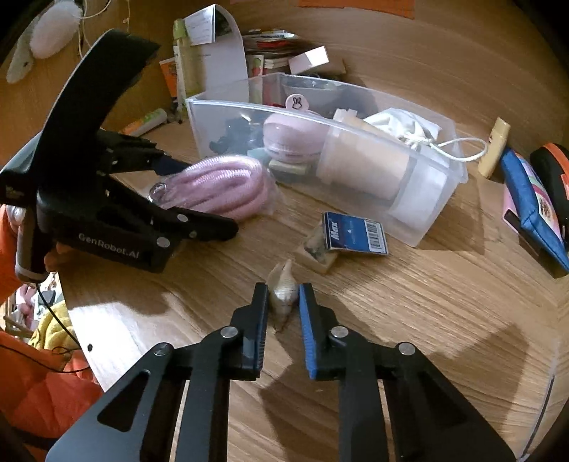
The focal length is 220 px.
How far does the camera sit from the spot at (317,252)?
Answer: About 13.7 cm from the camera.
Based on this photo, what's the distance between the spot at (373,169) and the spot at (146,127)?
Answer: Around 40.8 cm, point to point.
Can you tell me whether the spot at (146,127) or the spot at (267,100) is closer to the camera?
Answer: The spot at (267,100) is closer to the camera.
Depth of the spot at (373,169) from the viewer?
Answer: Its depth is about 13.0 cm.
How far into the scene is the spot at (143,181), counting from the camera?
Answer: 22.3 cm from the camera.
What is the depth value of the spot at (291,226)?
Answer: That's 16.7 cm.
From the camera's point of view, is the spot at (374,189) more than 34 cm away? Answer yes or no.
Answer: No.
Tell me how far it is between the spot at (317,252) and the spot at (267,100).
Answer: They're about 25.4 cm apart.
